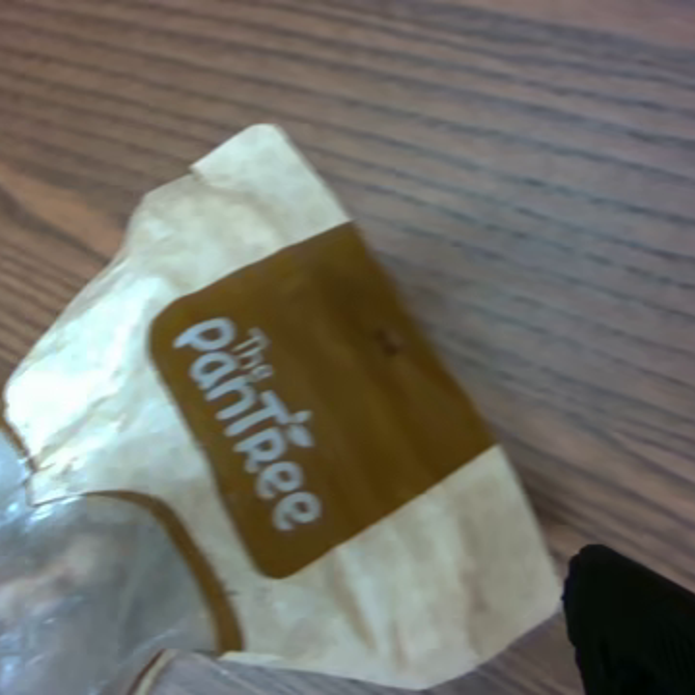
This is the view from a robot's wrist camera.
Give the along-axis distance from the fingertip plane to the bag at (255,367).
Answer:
2.4 in ahead.
